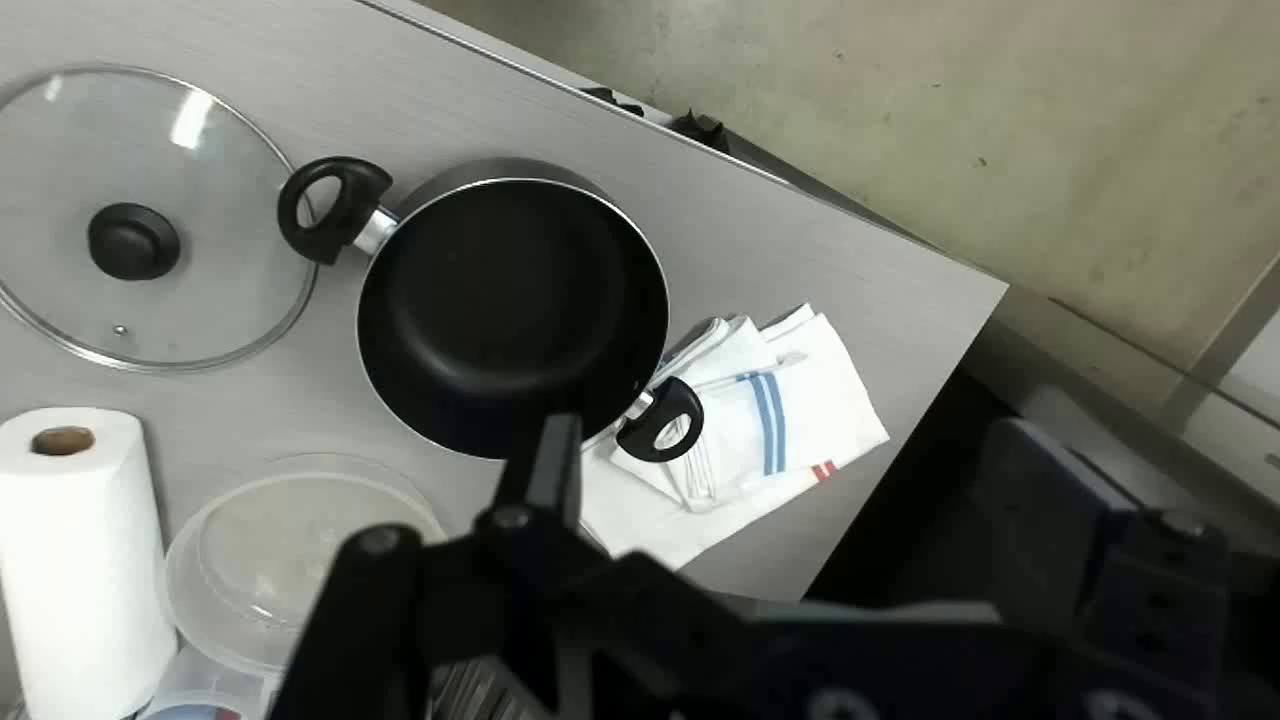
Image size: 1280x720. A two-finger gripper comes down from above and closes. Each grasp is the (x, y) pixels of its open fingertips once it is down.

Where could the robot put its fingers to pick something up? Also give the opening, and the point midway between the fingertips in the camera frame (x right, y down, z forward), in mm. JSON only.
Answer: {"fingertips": [[95, 194], [186, 273]], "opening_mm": 79, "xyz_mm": [-378, -95, 559]}

